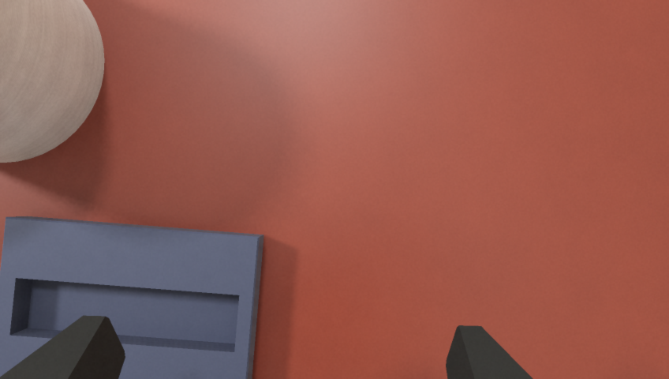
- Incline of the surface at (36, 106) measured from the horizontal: 89°
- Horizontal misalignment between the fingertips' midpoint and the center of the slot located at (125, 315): 0.06 metres
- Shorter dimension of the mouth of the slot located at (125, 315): 0.02 metres
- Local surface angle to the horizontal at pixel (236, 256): 0°
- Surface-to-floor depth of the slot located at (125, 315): 0.01 metres
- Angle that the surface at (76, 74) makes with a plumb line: 2°
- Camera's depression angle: 88°
